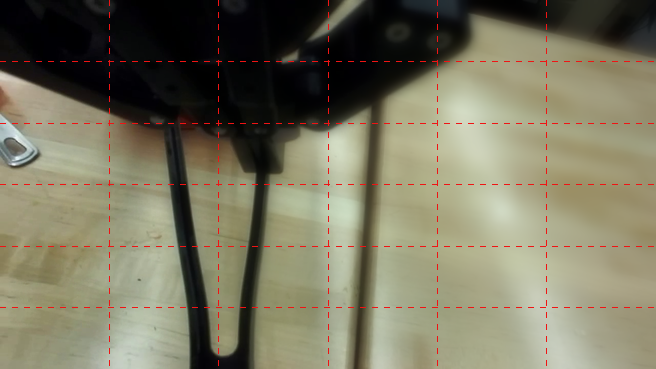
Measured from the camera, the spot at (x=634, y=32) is 55.3 in away.
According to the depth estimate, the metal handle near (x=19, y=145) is 10.7 in from the camera.
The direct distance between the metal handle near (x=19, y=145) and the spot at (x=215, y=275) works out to 6.9 in.
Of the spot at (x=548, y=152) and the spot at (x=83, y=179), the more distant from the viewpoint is the spot at (x=548, y=152).
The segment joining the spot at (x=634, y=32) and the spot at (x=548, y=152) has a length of 58.3 in.
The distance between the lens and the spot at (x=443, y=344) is 9.6 in.
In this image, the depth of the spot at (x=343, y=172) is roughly 12.6 in.
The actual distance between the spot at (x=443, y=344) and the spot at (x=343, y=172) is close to 5.9 in.
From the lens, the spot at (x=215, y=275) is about 9.7 in away.
